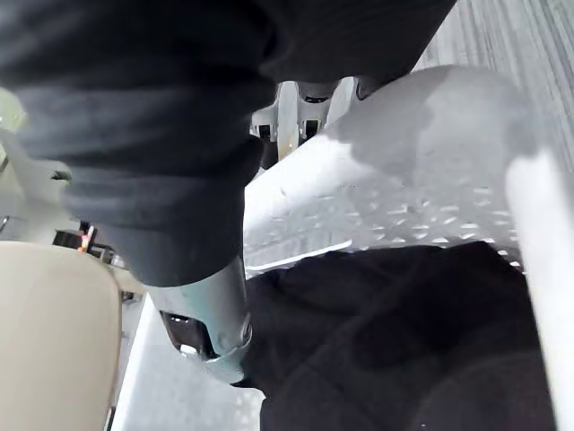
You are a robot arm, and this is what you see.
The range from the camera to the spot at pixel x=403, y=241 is 18.3 centimeters.
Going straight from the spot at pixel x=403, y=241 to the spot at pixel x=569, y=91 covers 57.0 centimeters.
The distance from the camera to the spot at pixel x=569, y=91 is 46.4 centimeters.
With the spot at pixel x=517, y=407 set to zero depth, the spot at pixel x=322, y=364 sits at 4.6 centimeters.
